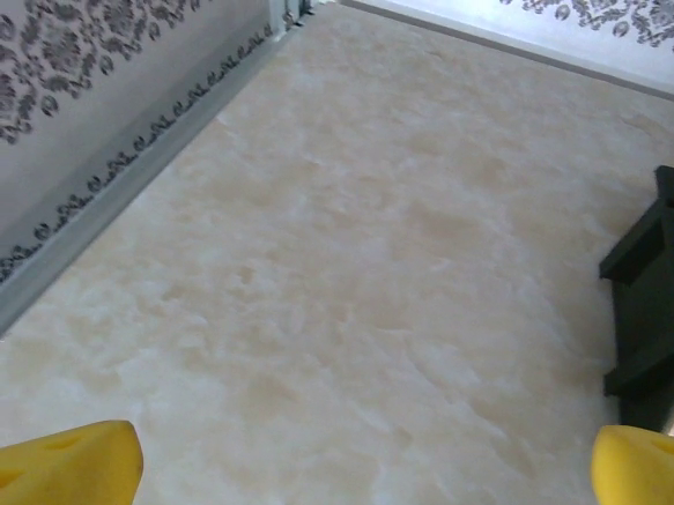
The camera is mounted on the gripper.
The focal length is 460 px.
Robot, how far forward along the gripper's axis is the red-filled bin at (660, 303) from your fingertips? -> about 15.8 cm
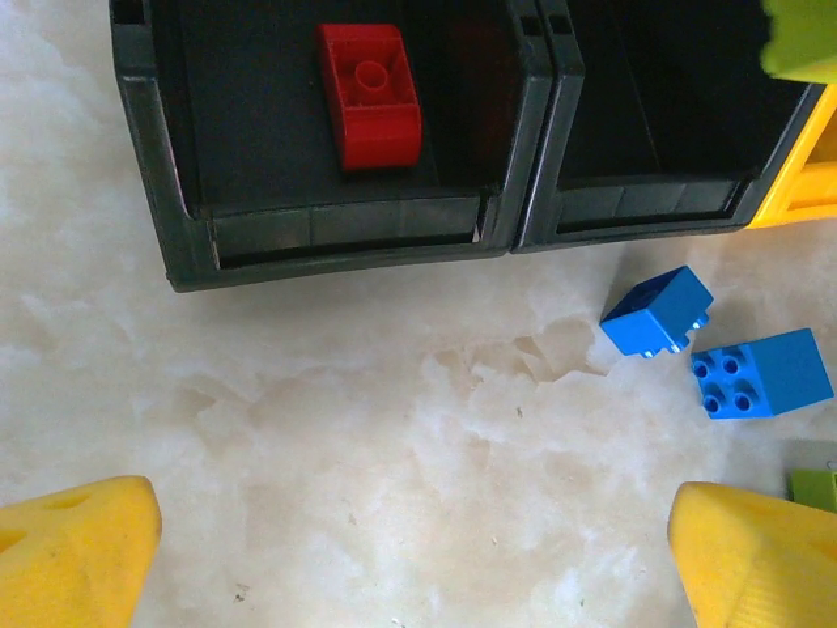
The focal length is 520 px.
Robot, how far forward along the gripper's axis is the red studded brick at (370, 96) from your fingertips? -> about 14.8 cm
